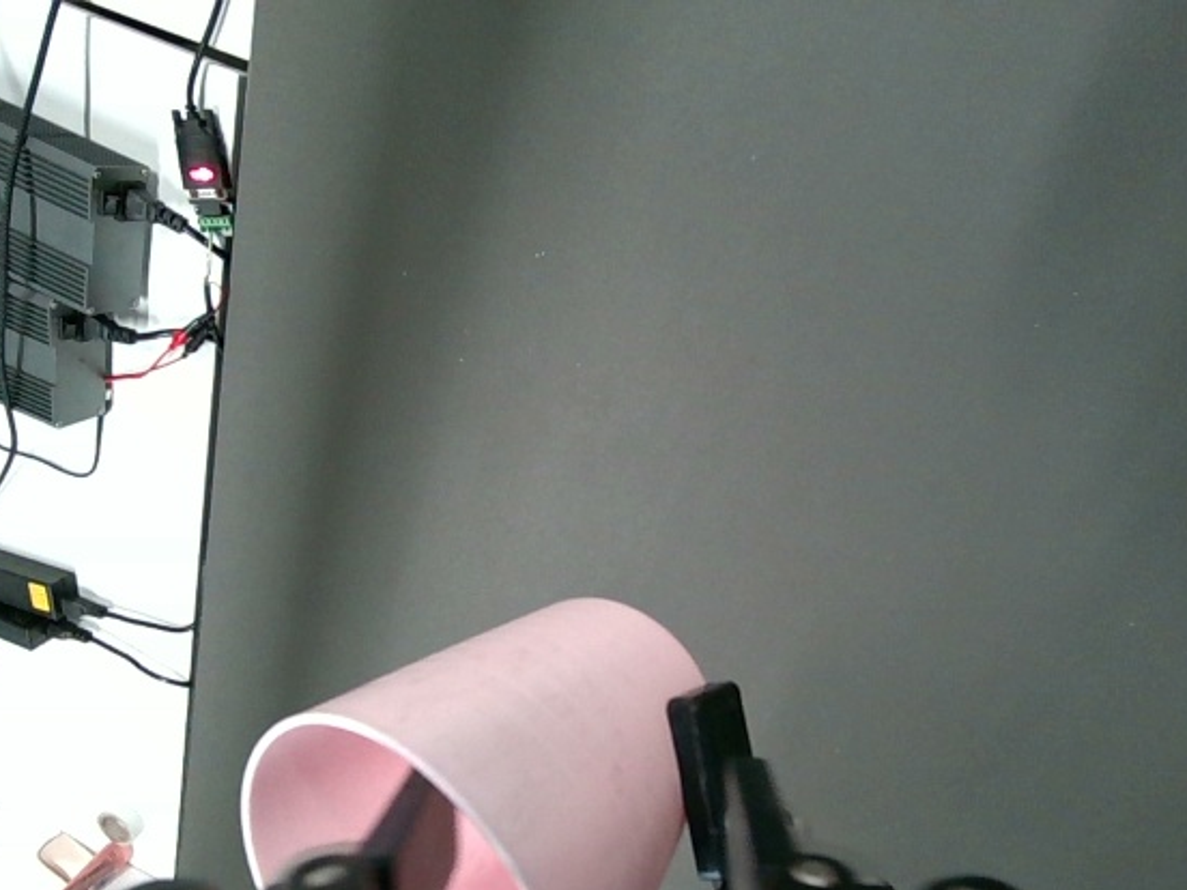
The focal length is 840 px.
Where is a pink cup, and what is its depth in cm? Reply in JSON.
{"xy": [532, 721], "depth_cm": 14.6}
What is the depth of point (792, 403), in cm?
58.1
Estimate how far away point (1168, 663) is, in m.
0.58
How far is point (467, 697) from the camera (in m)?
0.15
